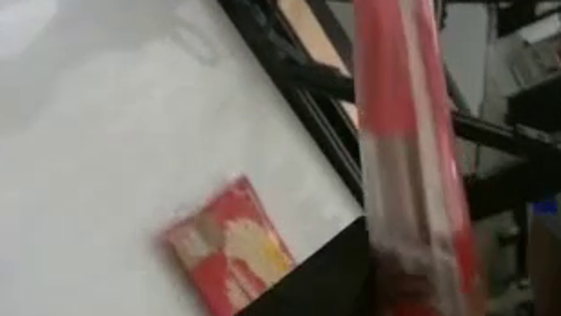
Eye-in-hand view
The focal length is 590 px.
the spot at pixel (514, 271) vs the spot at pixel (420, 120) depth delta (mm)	3204
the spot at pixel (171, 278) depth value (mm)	412
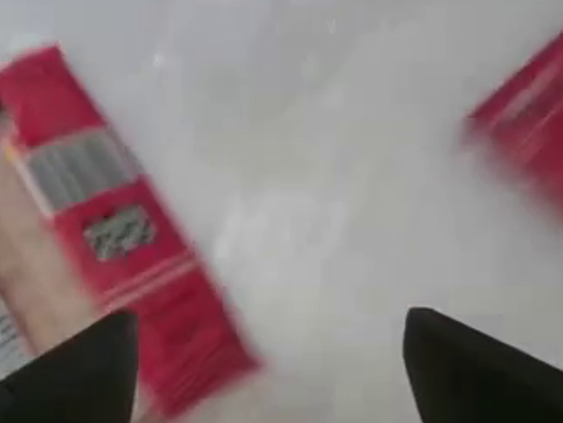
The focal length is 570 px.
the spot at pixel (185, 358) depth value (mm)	182
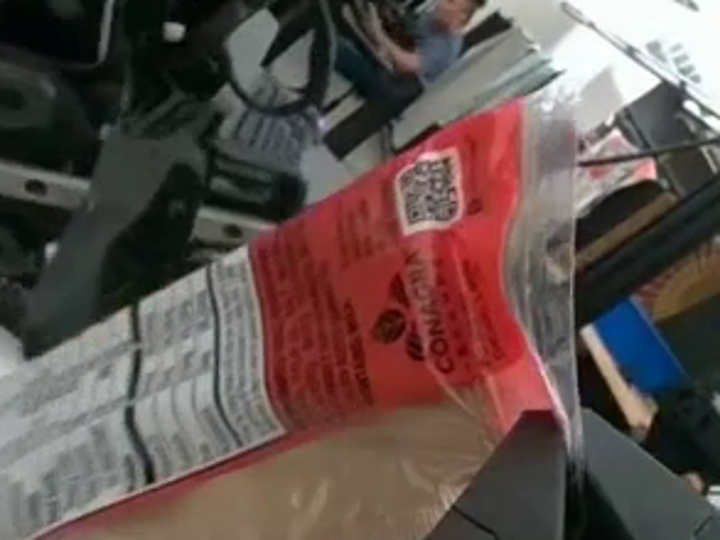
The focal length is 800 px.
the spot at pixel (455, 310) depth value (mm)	117
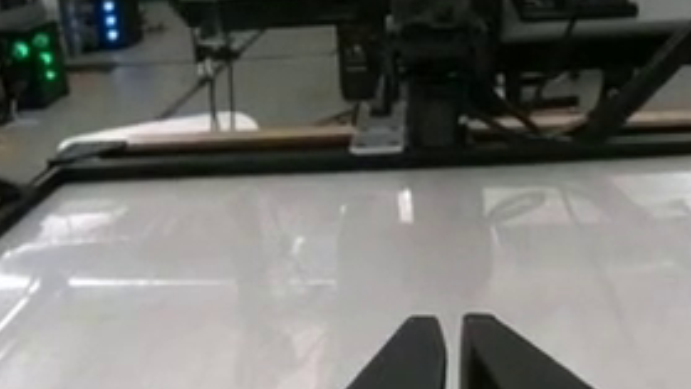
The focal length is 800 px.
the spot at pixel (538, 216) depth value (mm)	611
